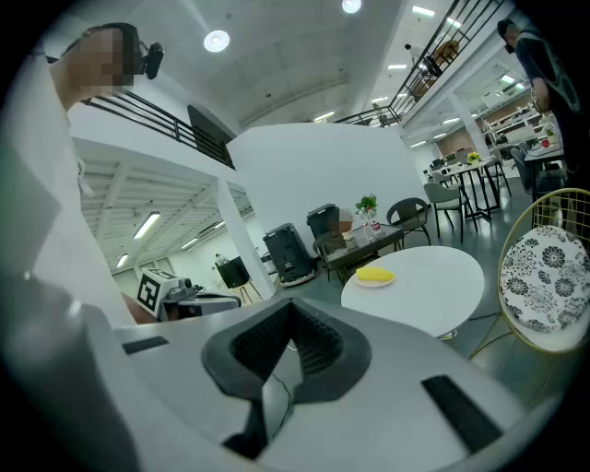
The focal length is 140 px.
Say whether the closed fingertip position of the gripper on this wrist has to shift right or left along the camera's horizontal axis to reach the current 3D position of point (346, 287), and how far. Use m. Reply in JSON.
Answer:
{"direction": "right", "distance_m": 0.236}

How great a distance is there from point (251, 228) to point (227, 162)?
2.32 metres

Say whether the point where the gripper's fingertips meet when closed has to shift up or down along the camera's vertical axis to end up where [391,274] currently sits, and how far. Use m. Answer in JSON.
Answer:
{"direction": "down", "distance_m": 0.102}

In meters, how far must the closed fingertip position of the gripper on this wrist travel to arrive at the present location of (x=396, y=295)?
0.45

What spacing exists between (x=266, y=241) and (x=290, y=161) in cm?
183.9

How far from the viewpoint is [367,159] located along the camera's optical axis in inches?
103.46

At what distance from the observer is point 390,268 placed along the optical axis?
1.676ft

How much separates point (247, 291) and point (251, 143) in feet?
11.34

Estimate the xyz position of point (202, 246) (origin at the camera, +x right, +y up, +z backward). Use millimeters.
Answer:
(-3762, -649, -5166)

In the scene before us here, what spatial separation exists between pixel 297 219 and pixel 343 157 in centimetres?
170.4

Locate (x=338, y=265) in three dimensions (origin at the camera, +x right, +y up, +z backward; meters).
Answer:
(0.329, -0.244, -0.953)

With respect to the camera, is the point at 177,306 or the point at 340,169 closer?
the point at 177,306

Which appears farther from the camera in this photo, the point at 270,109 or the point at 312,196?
the point at 270,109

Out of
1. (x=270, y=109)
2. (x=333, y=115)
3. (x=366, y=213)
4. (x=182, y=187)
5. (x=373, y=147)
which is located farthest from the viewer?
(x=333, y=115)

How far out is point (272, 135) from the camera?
9.555 feet

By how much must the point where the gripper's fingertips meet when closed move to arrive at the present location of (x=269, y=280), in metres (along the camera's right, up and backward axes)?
(-0.421, -0.863, -2.349)

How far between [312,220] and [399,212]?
1359 mm

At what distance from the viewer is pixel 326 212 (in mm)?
2220

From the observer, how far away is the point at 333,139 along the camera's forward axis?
2706mm

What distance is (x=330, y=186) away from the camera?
9.149 feet

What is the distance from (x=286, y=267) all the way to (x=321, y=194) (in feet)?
5.42

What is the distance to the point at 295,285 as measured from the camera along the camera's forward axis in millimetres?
2357

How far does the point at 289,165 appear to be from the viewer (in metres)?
2.90

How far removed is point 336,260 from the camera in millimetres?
955

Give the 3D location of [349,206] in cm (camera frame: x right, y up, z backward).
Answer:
(118.6, 50.2, -275.0)

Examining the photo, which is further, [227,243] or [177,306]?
[227,243]

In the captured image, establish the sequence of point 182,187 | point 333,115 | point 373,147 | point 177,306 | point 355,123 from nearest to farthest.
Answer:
point 177,306, point 182,187, point 373,147, point 355,123, point 333,115
